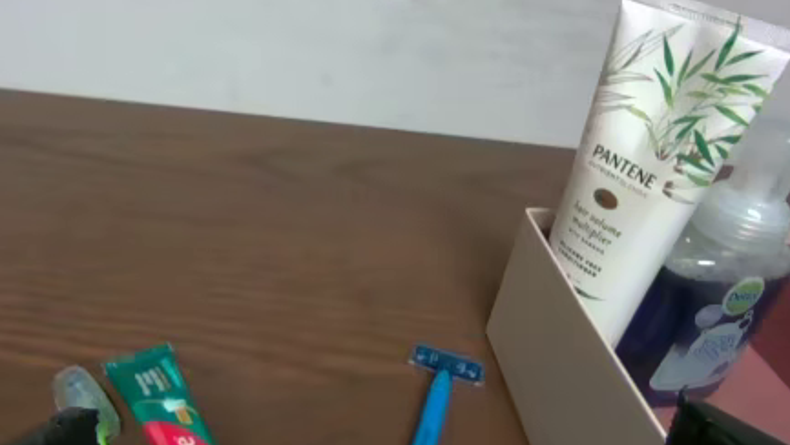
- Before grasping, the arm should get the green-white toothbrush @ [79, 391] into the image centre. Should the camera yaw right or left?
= left
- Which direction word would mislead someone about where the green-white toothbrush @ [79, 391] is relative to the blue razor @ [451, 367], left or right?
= right
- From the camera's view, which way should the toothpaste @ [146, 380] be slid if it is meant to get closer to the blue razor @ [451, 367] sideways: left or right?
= right
